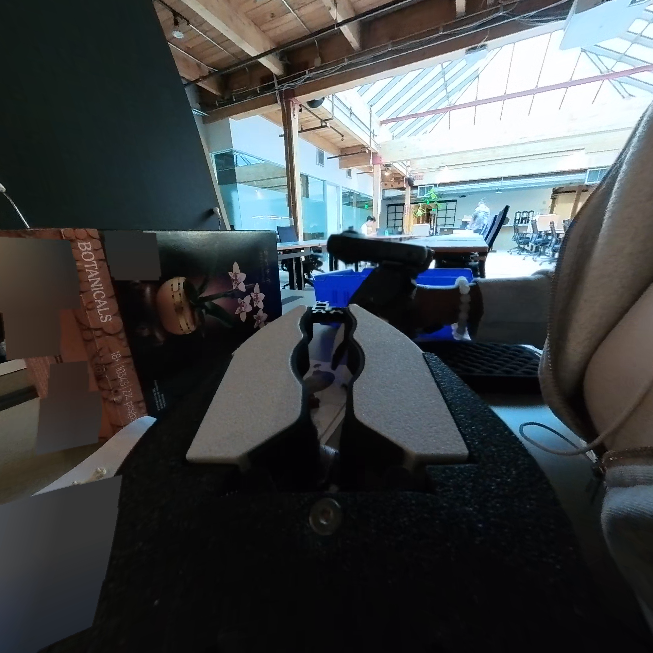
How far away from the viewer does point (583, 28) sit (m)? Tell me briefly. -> The estimated depth of point (583, 28) from the camera is 2.53 m.
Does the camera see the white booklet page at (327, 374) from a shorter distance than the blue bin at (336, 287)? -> yep
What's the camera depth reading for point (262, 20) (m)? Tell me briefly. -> Looking through the camera, point (262, 20) is about 3.35 m away.
